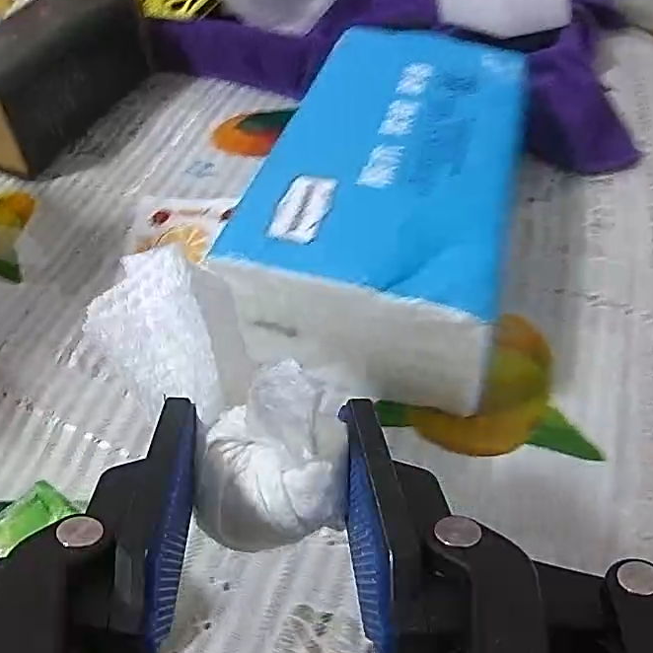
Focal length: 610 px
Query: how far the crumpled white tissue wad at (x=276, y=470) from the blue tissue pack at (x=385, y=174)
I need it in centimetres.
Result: Around 11.4 centimeters.
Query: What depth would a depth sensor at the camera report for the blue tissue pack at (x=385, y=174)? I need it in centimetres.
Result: Around 19.2 centimeters.
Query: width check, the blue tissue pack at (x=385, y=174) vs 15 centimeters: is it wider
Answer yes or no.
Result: No.
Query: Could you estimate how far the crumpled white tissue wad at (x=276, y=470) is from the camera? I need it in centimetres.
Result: Around 10.6 centimeters.
